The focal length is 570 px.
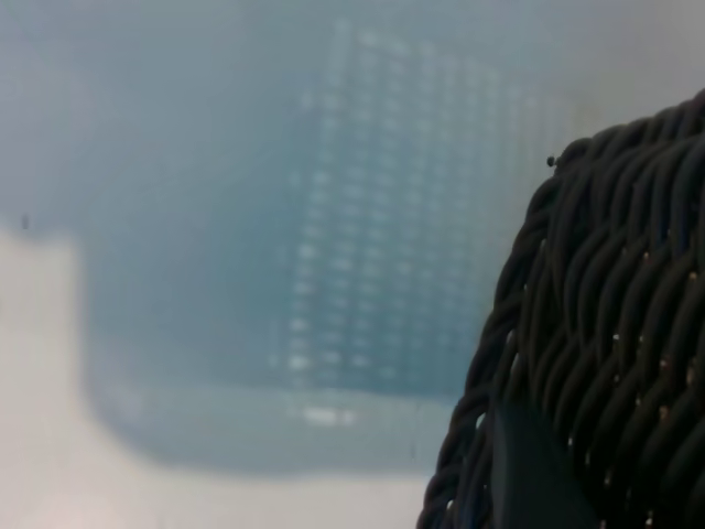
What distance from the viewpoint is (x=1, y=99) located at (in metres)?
0.17

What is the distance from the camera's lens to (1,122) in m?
0.18
